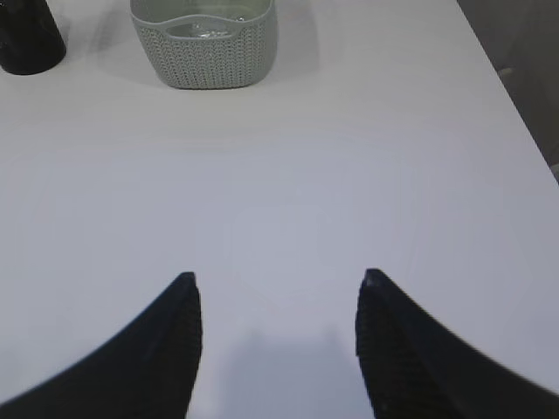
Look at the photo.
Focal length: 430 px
- Is the basket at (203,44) positioned to the left or right of the gripper in this frame?
- Left, that's it.
- Robot self-check: advance 60cm in gripper direction; still short of the basket?
- no
